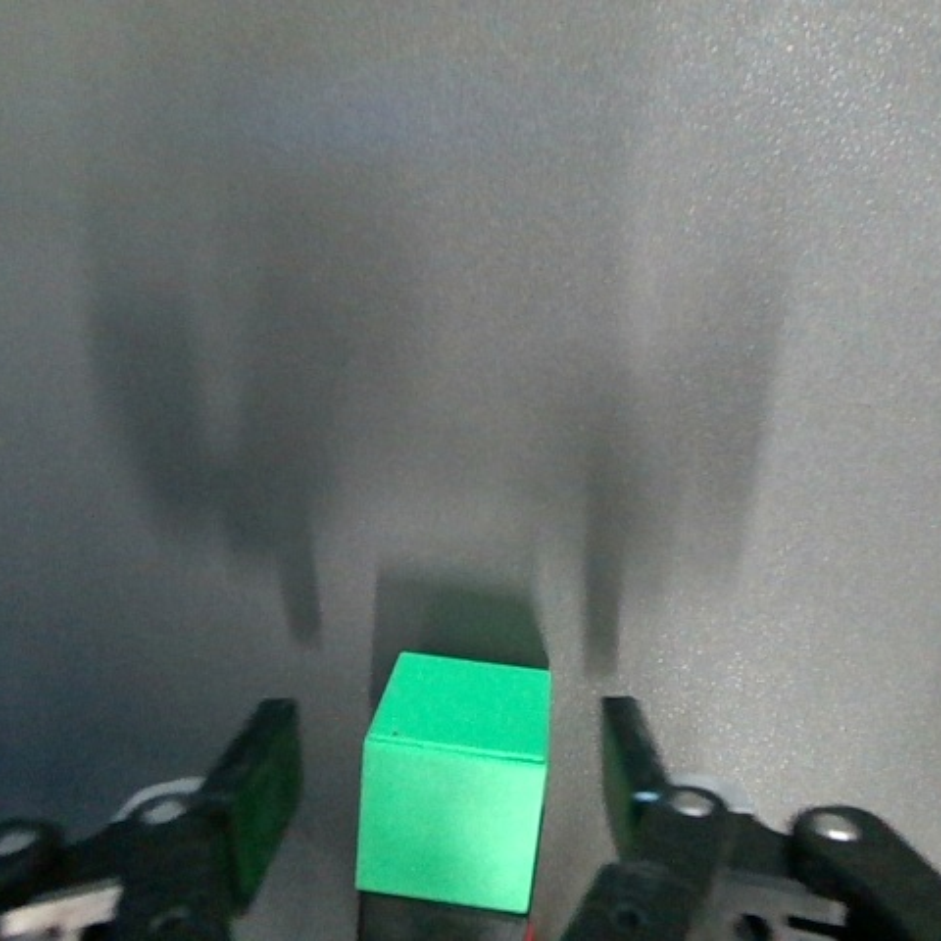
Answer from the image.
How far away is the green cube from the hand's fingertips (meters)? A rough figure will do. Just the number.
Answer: 0.03
